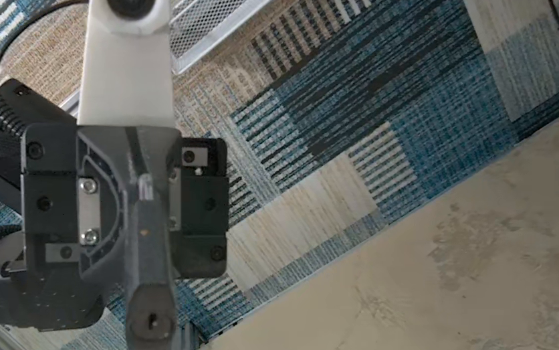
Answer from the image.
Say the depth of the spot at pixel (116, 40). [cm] About 21 cm.
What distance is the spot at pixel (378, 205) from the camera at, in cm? About 76 cm.
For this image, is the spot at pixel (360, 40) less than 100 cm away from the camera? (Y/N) Y.
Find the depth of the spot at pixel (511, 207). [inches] About 24 in.
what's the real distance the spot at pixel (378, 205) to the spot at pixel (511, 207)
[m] About 0.19 m.
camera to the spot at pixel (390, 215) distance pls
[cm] About 77 cm.
